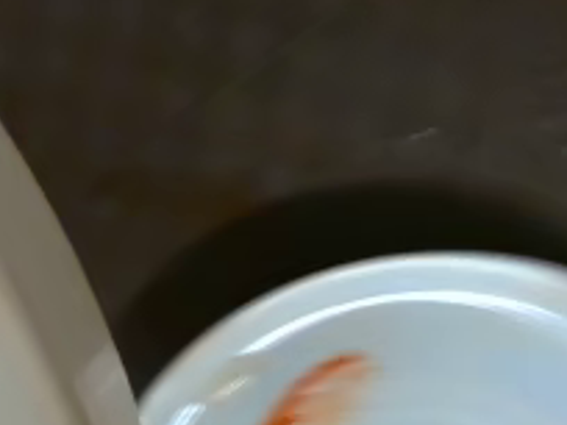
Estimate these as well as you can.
How far is it from the surface at (84, 104) over to the surface at (40, 81)?
1.4 centimetres.

How far does the surface at (248, 237) sit from the surface at (293, 251)?
[A] 1.3 centimetres
[B] 4.3 centimetres
[C] 7.8 centimetres
[D] 2.4 centimetres
[A]

Estimate how far from the lens the surface at (84, 104) is.
[A] 25.4 centimetres
[B] 7.9 centimetres
[C] 14.2 centimetres
[A]

What's the depth of the surface at (287, 162) in this frame?
[A] 12.4 centimetres
[B] 6.0 centimetres
[C] 25.8 centimetres
[C]

